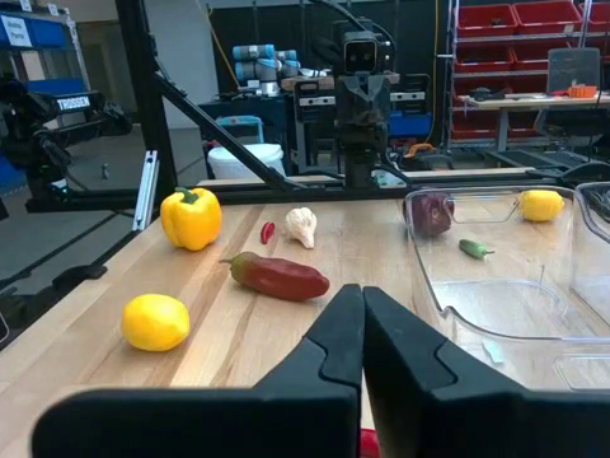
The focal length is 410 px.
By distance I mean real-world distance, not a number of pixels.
dist the spot at 169,379 to the spot at 599,414	35.9cm
depth reading for the spot at 183,344	39.1cm
farther of the spot at 169,379 and the spot at 544,244	the spot at 544,244
farther from viewpoint the spot at 289,195 vs the spot at 398,430	the spot at 289,195
